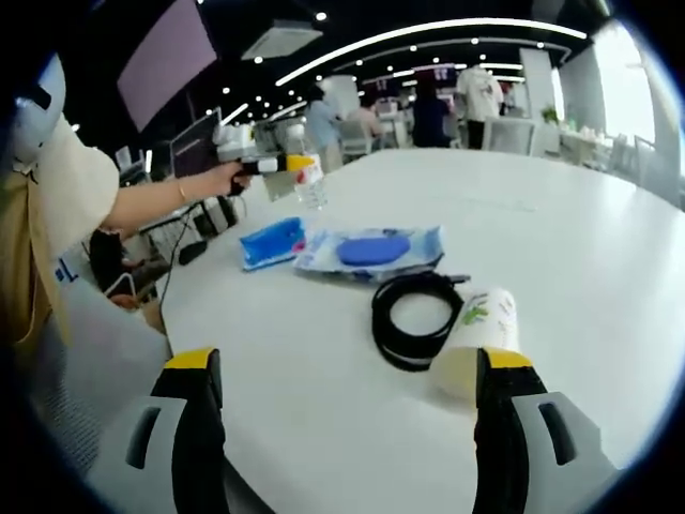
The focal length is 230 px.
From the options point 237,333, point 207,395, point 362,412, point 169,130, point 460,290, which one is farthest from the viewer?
point 169,130

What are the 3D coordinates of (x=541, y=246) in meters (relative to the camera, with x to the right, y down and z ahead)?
(0.295, -0.009, 0.253)

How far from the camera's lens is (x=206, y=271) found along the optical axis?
43.0cm

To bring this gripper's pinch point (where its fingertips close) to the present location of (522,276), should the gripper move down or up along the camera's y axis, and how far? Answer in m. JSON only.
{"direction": "up", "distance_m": 0.025}

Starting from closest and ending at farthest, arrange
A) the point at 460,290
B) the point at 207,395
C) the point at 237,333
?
1. the point at 207,395
2. the point at 460,290
3. the point at 237,333

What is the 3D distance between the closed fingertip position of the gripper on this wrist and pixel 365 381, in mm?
77

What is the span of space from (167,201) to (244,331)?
294mm

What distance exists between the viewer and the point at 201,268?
0.45m

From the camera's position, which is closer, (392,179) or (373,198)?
(373,198)

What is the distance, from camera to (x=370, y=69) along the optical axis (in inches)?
167.78

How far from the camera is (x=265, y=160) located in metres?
0.36

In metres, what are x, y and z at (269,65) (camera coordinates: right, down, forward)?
(-1.566, -3.747, 3.211)

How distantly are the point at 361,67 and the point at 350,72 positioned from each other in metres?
0.30

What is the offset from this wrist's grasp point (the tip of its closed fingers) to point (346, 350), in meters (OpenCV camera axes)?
(-0.012, 0.042, 0.084)

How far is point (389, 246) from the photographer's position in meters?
0.32

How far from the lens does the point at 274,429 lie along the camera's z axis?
0.482 feet

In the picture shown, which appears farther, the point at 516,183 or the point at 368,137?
the point at 368,137

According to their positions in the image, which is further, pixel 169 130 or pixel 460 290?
pixel 169 130

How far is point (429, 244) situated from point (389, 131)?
3.45 m

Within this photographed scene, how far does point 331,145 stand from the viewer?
9.602 ft

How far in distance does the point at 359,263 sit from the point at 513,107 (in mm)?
5697

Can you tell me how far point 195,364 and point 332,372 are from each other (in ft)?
0.47

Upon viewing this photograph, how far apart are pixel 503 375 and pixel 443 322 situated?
0.488 feet

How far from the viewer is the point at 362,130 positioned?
2.65 metres

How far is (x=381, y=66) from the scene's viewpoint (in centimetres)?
417.1

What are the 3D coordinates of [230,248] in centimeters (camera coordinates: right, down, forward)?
(-28.0, -0.9, 49.6)

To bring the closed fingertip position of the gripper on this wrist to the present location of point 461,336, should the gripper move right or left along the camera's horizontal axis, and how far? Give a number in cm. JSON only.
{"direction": "right", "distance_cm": 6.5}
